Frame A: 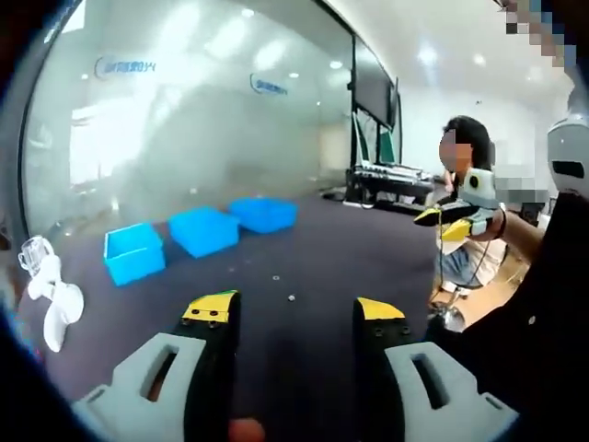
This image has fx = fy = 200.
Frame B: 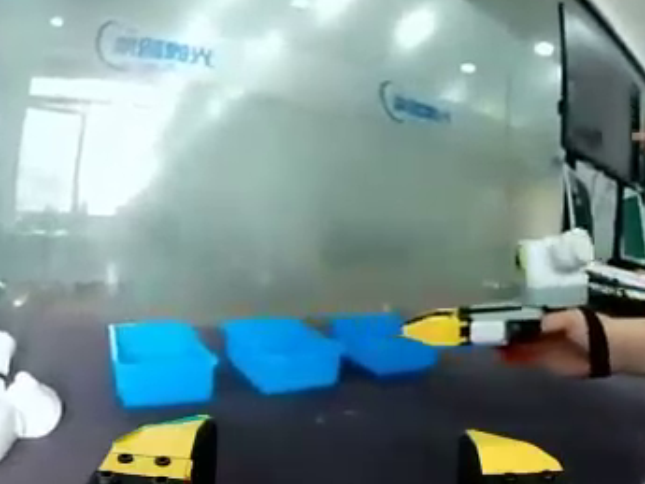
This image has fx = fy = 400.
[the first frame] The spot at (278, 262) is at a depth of 344 mm.
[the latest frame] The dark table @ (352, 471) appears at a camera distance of 299 mm.
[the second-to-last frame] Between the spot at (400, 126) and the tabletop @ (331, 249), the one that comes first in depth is the tabletop @ (331, 249).
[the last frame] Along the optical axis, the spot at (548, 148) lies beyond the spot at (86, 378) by 875 mm.
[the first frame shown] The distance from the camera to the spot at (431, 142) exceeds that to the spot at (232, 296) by 2635 mm.
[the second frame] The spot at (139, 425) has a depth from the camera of 337 mm.
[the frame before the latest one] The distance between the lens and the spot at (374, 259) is 352 mm.
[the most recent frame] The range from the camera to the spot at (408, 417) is 408 mm.
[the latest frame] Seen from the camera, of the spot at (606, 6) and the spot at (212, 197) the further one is the spot at (606, 6).
